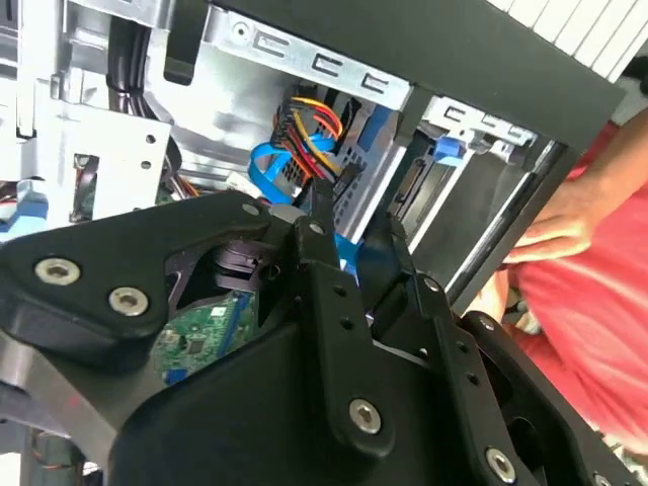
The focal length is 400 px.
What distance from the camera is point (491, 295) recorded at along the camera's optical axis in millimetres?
536

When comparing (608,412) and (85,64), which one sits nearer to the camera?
(85,64)

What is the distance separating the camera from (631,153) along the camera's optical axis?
20.48 inches

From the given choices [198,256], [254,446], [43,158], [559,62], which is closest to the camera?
[254,446]

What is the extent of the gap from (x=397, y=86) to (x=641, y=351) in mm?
693

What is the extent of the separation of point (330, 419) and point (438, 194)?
0.192m

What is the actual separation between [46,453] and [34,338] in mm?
379

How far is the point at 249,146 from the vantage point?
0.336 m

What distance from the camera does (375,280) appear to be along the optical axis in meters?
0.137

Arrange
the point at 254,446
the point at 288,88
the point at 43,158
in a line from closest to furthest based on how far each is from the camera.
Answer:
the point at 254,446 < the point at 43,158 < the point at 288,88

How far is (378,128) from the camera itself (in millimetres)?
229

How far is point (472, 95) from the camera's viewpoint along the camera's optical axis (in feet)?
0.568

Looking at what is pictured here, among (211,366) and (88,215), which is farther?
(88,215)

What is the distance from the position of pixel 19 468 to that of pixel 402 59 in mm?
292

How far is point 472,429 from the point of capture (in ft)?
0.228

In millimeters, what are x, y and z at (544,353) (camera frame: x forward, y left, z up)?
(753, -420, -213)

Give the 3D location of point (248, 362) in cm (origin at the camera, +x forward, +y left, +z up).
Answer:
(7.1, 1.3, -2.2)

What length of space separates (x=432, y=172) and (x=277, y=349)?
0.550 ft

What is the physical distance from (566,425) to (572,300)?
0.697m

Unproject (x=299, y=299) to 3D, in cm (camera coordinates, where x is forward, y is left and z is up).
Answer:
(9.1, 0.5, -1.3)

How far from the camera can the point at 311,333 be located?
3.08 inches

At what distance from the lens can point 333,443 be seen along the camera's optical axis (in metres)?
0.058

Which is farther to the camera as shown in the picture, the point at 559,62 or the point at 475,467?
the point at 559,62
